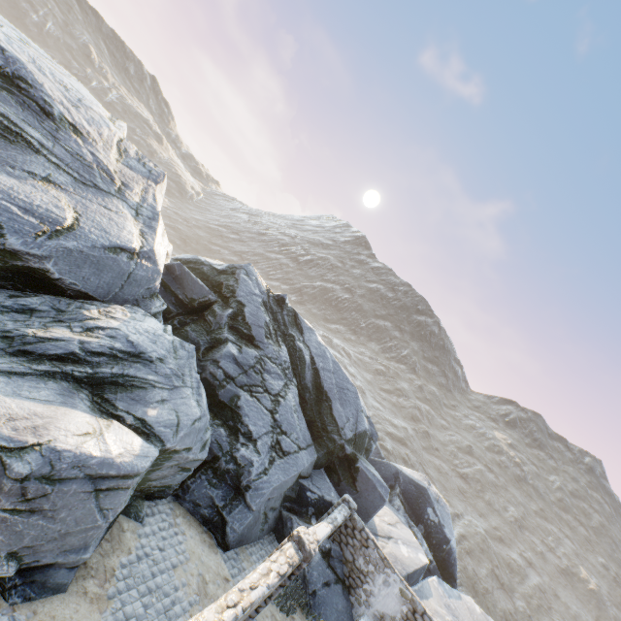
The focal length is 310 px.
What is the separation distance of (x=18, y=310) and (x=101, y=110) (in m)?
10.6

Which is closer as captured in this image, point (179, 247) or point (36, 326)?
point (36, 326)

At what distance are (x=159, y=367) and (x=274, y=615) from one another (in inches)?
336

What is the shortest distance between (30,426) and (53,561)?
258cm

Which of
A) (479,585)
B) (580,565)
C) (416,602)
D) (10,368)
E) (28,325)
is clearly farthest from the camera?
(580,565)

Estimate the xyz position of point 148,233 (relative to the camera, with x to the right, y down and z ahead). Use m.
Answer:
(-6.10, -2.91, 11.72)

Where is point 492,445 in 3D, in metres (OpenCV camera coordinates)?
(41.67, 31.01, 71.12)

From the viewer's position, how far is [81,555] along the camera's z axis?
242 inches

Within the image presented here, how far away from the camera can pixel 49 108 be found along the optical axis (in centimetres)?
1027

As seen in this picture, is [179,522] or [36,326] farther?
[179,522]

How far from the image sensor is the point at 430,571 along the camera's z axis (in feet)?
54.7

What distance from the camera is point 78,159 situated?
10.7 m

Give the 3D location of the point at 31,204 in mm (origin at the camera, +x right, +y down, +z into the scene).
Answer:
(-7377, -2810, 8211)

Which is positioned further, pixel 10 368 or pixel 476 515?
pixel 476 515

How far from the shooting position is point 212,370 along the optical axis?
1244cm

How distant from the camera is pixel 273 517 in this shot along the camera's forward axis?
1245 centimetres

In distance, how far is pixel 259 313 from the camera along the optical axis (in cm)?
1602

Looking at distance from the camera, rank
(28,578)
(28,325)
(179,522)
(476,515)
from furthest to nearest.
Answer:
(476,515)
(179,522)
(28,325)
(28,578)

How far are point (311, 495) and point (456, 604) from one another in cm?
958

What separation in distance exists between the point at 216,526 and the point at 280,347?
7.83 metres

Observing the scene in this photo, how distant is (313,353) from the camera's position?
1745cm

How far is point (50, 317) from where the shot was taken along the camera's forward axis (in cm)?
805

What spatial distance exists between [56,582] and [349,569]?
407 inches
